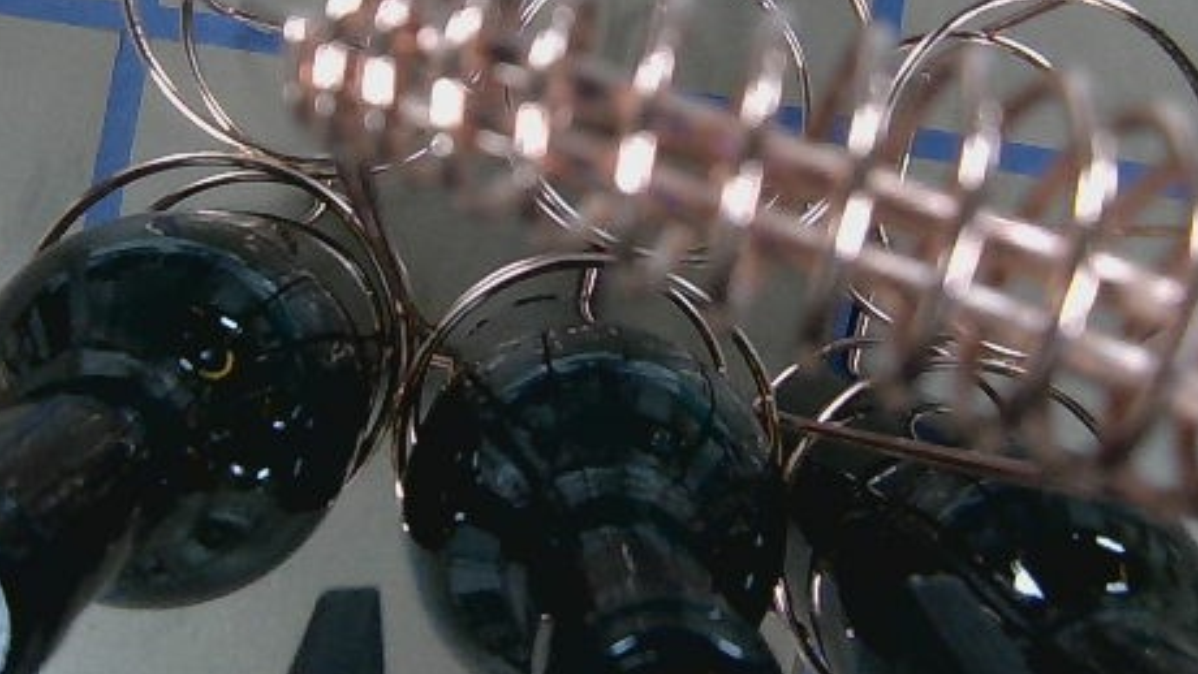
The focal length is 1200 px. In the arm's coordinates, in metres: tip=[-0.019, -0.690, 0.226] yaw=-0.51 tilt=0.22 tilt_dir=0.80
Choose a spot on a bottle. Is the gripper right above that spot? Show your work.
Bottle: at (167, 378)
Where the gripper would land: (638, 639)
Gap right in the picture: about -0.070 m
Gap up in the picture: about 0.034 m
Picture right, in the arm's axes = (cos(yaw), sin(yaw)) = (cos(-0.51), sin(-0.51)) = (0.873, -0.488)
Picture up, in the arm's axes = (-sin(yaw), cos(yaw)) = (0.488, 0.873)
Move = gap right * picture right + gap up * picture up = -0.070 * (0.873, -0.488) + 0.034 * (0.488, 0.873) = (-0.045, 0.064) m
Target = tip + move = (-0.019, -0.690) + (-0.045, 0.064) = (-0.064, -0.626) m
Length of the move = sqrt((-0.045)^2 + 0.064^2) = 0.078 m
Lined up (within 0.02 m)? 0.078 >= 0.02, so no
